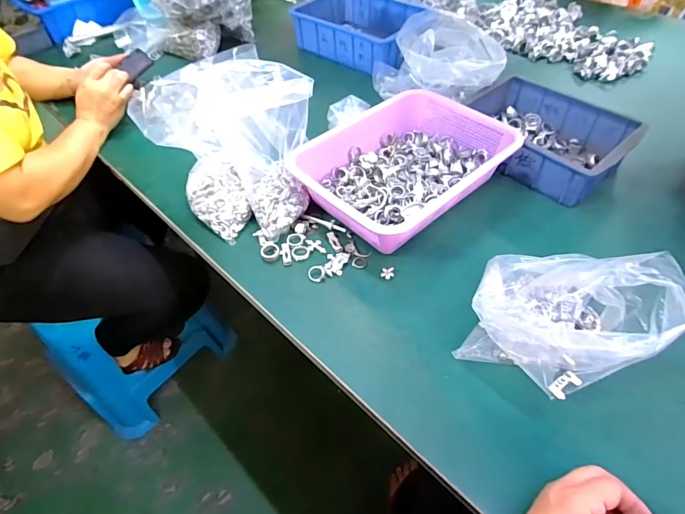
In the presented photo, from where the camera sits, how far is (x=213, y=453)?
3.529 feet

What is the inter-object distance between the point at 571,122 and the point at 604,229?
20.7cm

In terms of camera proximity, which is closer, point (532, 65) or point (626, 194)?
point (626, 194)

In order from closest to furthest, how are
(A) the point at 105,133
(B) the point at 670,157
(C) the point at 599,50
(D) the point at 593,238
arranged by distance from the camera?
(D) the point at 593,238 → (B) the point at 670,157 → (A) the point at 105,133 → (C) the point at 599,50

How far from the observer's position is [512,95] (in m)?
0.752

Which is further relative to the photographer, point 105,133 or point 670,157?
point 105,133

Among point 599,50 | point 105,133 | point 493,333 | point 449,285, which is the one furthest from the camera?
point 599,50

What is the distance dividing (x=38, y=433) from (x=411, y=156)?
124.5 cm

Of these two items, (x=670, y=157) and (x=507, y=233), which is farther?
(x=670, y=157)

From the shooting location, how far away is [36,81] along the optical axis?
32.29 inches

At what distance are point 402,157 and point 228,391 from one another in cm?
93.0

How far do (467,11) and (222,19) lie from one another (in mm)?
577

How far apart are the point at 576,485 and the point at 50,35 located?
136.5 centimetres

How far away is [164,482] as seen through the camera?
40.03 inches

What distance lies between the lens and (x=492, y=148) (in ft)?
2.067

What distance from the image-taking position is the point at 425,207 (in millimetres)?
534

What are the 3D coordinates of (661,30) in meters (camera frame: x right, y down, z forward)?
(0.802, -0.569, 1.040)

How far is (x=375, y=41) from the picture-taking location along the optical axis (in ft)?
2.759

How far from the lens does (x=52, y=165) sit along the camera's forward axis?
649 mm

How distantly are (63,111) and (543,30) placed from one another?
1065 millimetres

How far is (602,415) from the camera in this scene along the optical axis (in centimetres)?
42.0

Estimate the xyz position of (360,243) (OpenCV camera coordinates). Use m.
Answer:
(0.026, -0.020, 0.583)

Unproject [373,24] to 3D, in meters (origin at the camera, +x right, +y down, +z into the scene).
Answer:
(0.077, -0.587, 1.037)
